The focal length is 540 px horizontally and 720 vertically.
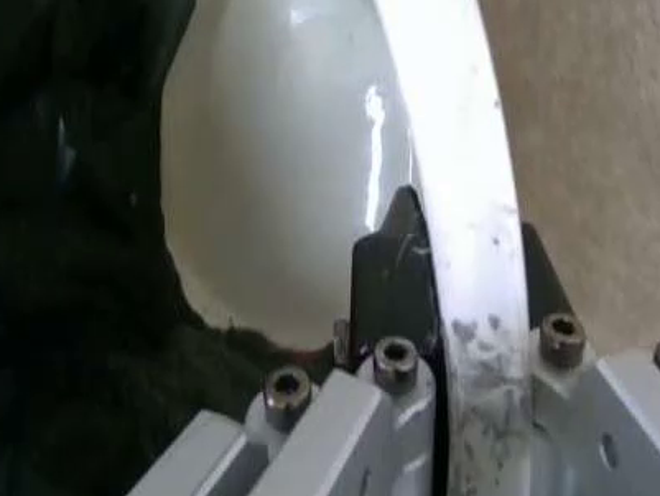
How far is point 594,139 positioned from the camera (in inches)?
13.82

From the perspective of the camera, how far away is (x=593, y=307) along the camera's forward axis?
35.5 centimetres

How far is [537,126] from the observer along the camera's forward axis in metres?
0.36

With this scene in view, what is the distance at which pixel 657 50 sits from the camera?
33.8 cm

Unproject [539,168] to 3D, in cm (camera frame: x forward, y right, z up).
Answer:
(36.1, 14.6, 4.1)

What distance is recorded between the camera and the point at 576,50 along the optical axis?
35.0 cm

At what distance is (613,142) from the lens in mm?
349

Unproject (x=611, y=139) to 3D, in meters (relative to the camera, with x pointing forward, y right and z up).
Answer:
(0.349, 0.193, 0.056)

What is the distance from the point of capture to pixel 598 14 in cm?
34.4

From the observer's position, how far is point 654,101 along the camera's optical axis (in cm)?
34.1

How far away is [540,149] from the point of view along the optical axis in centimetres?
36.0
